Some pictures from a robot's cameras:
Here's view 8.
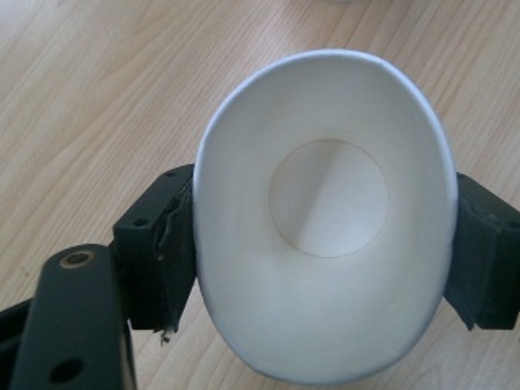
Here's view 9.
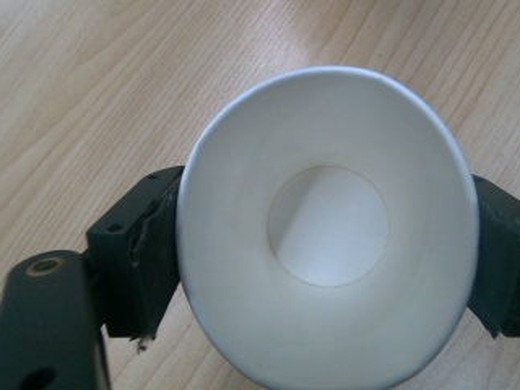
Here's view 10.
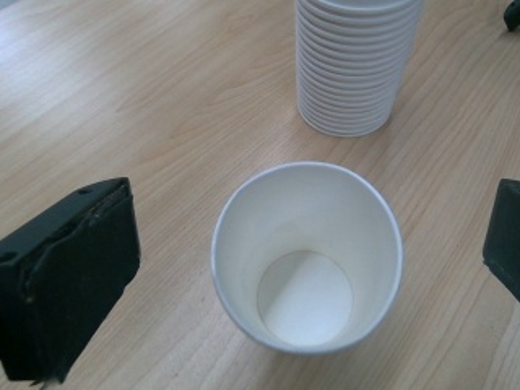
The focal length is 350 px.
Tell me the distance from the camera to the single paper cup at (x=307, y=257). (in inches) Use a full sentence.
The camera's distance to the single paper cup at (x=307, y=257) comes out to 8.3 in.
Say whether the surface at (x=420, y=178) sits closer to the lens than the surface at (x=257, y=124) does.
Yes
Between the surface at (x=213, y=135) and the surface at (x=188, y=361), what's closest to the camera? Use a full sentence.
In this photo, of the surface at (x=213, y=135) and the surface at (x=188, y=361), the one closer to the camera is the surface at (x=188, y=361).
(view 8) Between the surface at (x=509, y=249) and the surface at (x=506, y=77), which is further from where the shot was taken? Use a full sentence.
Between the surface at (x=506, y=77) and the surface at (x=509, y=249), the greater distance from the camera belongs to the surface at (x=506, y=77).
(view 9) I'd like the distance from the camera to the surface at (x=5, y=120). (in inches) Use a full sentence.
The surface at (x=5, y=120) lies at roughly 7.5 in from the camera.
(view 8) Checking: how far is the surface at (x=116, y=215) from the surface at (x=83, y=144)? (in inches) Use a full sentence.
A string stretched from the surface at (x=116, y=215) to the surface at (x=83, y=144) would measure 1.9 in.
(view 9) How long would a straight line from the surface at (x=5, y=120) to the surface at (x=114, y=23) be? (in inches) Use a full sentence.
The direct distance between the surface at (x=5, y=120) and the surface at (x=114, y=23) works out to 3.0 in.
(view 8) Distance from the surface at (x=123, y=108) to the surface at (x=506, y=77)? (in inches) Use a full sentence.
Taking depth into account, the surface at (x=506, y=77) and the surface at (x=123, y=108) are 8.2 in apart.
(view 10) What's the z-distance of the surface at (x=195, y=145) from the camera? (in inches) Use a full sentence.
From the lens, the surface at (x=195, y=145) is about 10.3 in away.
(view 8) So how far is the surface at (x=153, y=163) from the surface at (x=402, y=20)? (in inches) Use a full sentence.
The distance from the surface at (x=153, y=163) to the surface at (x=402, y=20) is 6.2 in.
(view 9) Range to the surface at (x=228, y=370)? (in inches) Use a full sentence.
Judging by eye, the surface at (x=228, y=370) is 6.3 in from the camera.
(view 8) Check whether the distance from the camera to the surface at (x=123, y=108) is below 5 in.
No
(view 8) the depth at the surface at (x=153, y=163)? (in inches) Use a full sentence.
The camera sees the surface at (x=153, y=163) at a depth of 7.9 in.
